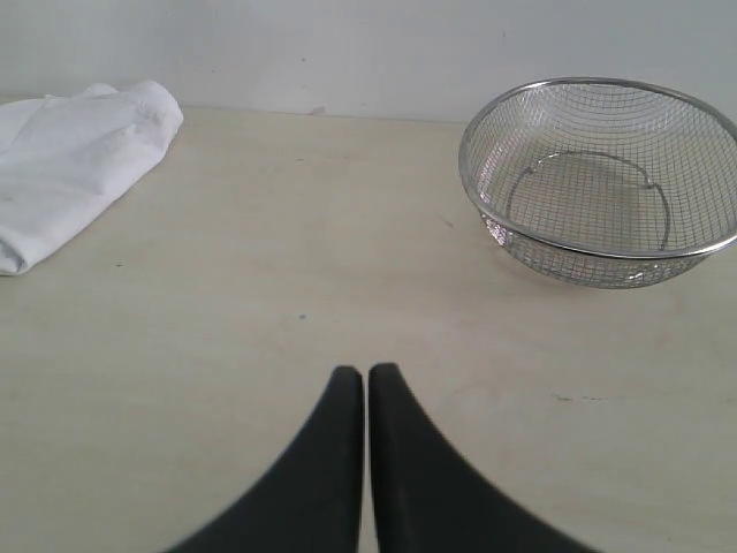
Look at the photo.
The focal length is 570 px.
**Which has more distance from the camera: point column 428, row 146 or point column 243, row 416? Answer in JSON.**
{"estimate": "point column 428, row 146"}

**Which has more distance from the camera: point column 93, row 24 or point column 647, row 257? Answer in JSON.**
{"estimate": "point column 93, row 24"}

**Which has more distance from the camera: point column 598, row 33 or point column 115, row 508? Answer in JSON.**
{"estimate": "point column 598, row 33"}

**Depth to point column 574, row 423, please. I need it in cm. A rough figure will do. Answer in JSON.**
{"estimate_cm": 33}

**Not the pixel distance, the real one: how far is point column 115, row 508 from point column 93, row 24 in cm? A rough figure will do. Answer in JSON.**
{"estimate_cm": 59}

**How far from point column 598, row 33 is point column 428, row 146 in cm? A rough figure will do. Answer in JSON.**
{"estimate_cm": 20}

